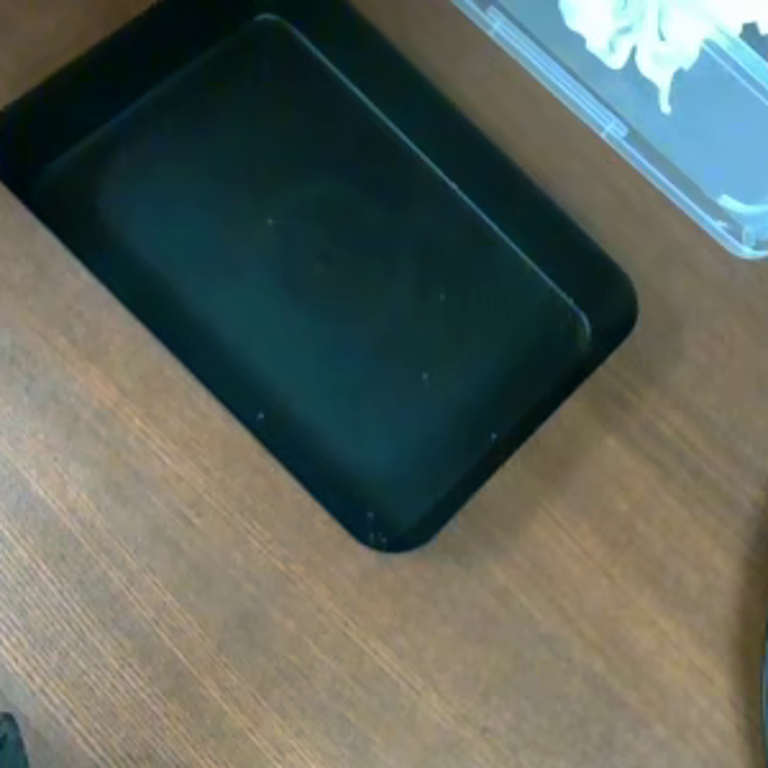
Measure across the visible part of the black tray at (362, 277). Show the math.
Actual size ≈ 19.1 cm
Edge pixels: (181, 359), (444, 97)
Apparent size = √((444 - 181)² + (359 - 97)²) = 371 px
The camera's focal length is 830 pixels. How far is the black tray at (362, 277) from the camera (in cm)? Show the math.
Distance from the camera = focal length × actual size / apparent size = 830 × 19.1 / 371 = 42.7 cm
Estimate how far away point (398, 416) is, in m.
0.410
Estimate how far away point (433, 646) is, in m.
0.393
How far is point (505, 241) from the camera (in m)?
0.438
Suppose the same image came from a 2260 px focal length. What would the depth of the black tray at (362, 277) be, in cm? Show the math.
Distance from the camera = focal length × actual size / apparent size = 2260 × 19.1 / 371 = 116.4 cm
